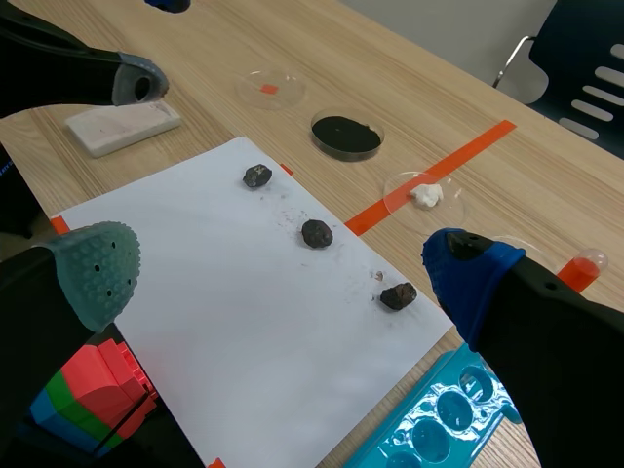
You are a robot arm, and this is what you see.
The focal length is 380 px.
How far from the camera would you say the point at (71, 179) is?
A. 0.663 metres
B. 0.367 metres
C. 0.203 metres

B

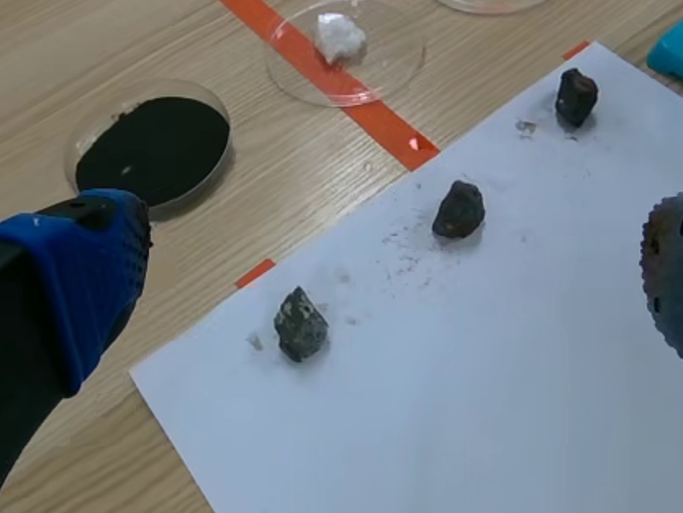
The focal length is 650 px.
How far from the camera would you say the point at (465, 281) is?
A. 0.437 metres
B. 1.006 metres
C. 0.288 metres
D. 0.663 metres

C

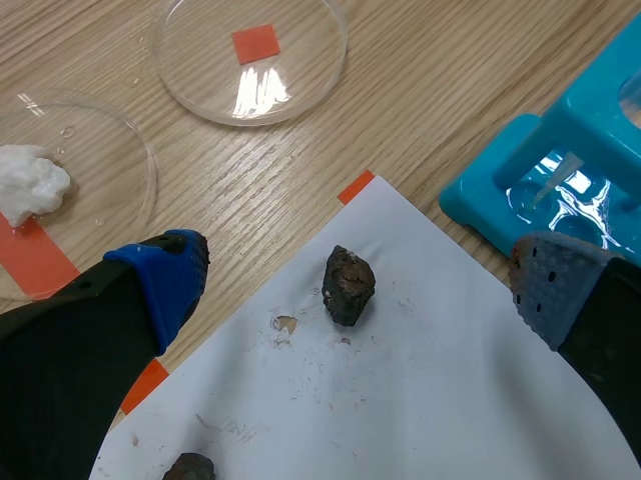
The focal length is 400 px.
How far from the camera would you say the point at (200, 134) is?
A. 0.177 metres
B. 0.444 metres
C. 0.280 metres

A

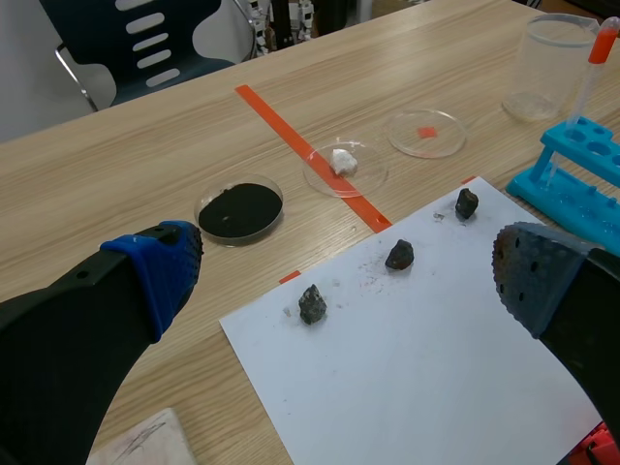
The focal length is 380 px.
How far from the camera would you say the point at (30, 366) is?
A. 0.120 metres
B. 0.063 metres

B

